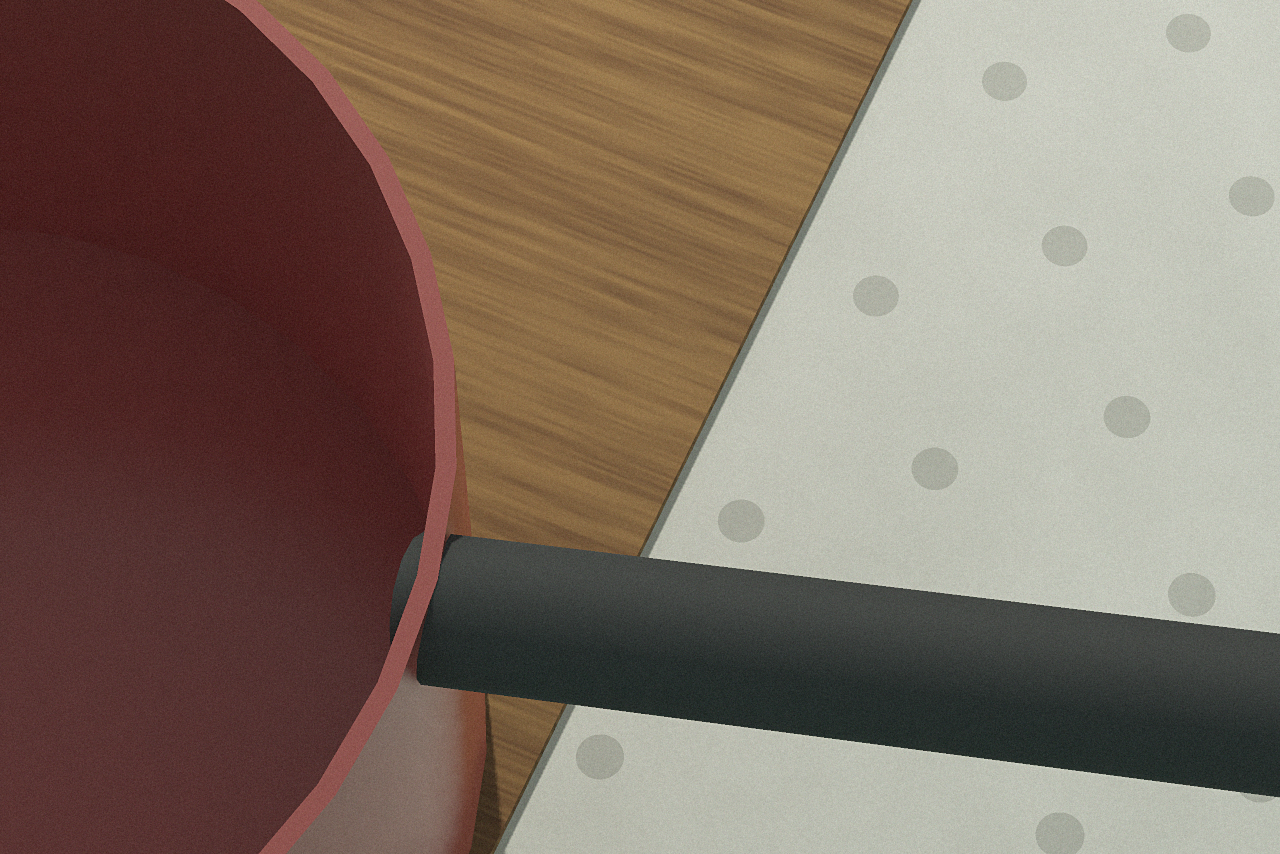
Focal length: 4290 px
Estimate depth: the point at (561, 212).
75.9 cm

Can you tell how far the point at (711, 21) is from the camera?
77.4 cm

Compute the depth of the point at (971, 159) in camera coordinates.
76.3 cm

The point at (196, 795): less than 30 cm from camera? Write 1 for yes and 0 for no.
0

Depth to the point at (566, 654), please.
59.8 cm

